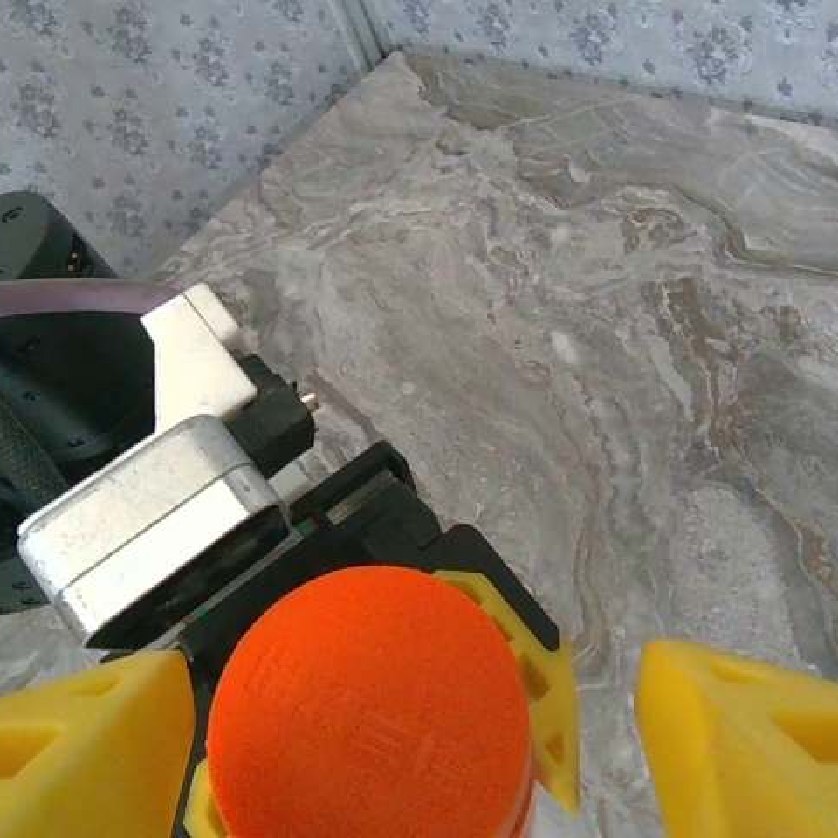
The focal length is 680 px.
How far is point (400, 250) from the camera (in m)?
0.59
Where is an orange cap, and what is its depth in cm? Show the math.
Pixel: (370, 711)
Opposite edges: (213, 701), (526, 701)
Span in the image = 526 - 213 = 313 px
True span ≈ 4.6 cm
Distance = focal length × true span / span in the image = 680 × 4.6 / 313 = 10.0 cm
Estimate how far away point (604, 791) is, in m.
0.32
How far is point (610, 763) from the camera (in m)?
0.33
